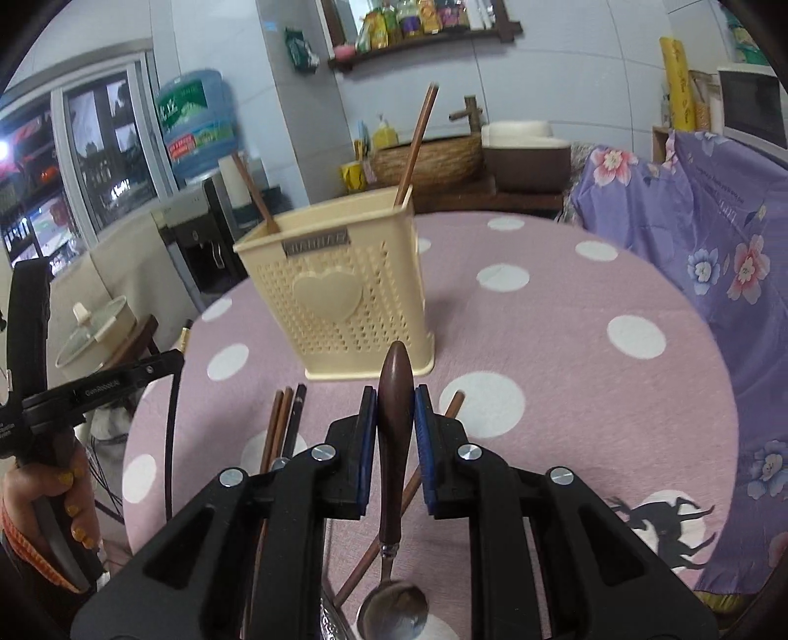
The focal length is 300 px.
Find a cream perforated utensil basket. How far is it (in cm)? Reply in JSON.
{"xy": [340, 300], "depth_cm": 23.2}
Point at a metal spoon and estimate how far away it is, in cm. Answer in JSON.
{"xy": [395, 389], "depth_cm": 11.5}
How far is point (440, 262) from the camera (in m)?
0.45
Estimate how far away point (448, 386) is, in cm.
25.8
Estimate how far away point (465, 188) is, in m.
0.78
